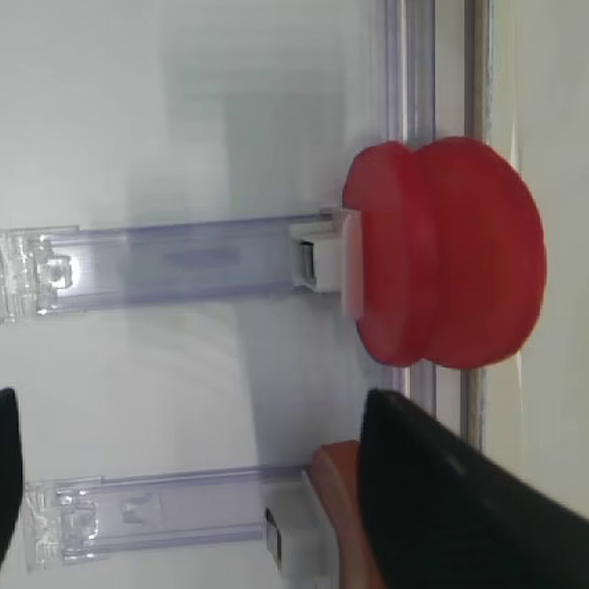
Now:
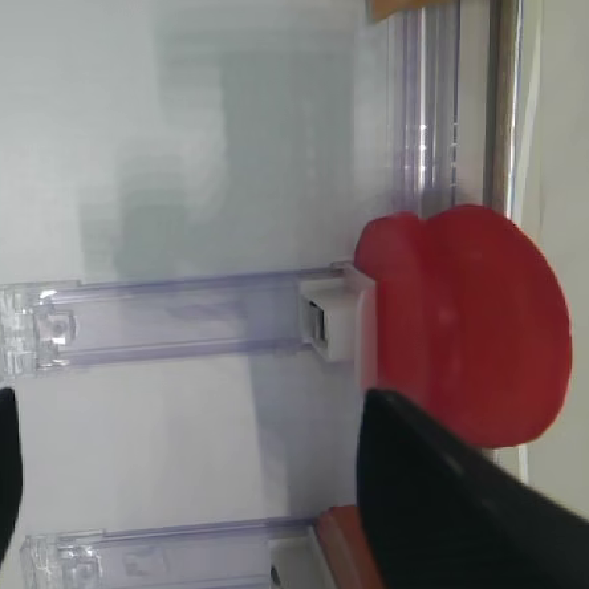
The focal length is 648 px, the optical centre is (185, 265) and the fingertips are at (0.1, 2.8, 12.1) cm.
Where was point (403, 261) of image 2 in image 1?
[389, 190]
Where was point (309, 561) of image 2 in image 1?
[303, 504]
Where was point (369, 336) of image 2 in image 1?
[356, 265]
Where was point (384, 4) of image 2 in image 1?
out of view
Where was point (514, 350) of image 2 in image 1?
[492, 264]
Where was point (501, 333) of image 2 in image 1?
[480, 249]
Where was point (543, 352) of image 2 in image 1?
[519, 263]
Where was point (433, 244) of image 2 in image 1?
[417, 173]
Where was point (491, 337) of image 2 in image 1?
[471, 254]
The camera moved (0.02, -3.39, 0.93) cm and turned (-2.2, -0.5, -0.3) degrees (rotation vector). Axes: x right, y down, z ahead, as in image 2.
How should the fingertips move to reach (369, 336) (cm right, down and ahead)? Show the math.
Same point in image 1: (356, 265)
Lens distortion: small
Without the rotation = (356, 265) rotated by (2.2, 0.5, 0.3) degrees = (362, 241)
Shift in y = 241 - 336 = -95 px
Pixels from centre = 241 - 265 = -24 px
Depth = (focal length * move down - pixels from centre * move ahead) / shift = (648 * (-3.39) - (-24) * 0.93) / (-95) = (-2196.72 - (-22.32)) / (-95) = -2174.4 / (-95) = 22.9 cm
Right of the camera = (x - centre x) * depth / focal length = (369 - 185) * 22.9 / 648 = 6.5 cm
Down from the camera = (y - centre y) * depth / focal length = (336 - 265) * 22.9 / 648 = 2.5 cm
From the fingertips = (right, down, depth) - fingertips = (6.5, 2.5, 22.9) - (0.1, 2.8, 12.1) = (6.4, -0.3, 10.8) cm
If I closed now, would that point be between the fingertips? no
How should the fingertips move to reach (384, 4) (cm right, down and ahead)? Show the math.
Same point in image 1: out of view, so can't triangulate
Estimated depth: about 23.9 cm
Right of the camera: about 7.2 cm
Down from the camera: about -9.5 cm
From the fingertips = (right, down, depth) - fingertips = (7.2, -9.5, 23.9) - (0.1, 2.8, 12.1) = (7.1, -12.3, 11.8) cm
If I closed now, would that point be between the fingertips? no
